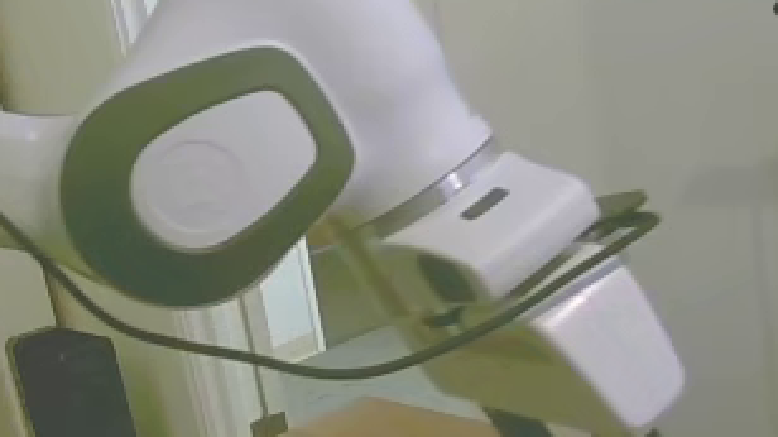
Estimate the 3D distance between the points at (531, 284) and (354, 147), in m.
0.090
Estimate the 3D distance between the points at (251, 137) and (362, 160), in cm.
5.2
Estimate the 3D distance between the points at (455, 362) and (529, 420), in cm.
5.7
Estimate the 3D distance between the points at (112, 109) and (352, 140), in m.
0.089
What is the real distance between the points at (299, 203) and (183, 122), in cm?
5.1
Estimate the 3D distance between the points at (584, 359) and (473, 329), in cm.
9.5
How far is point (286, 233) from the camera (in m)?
0.389
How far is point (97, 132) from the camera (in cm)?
36.3
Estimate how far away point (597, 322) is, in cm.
39.9
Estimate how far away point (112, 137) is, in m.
0.360
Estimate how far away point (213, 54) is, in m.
0.381
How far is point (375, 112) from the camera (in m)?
0.412
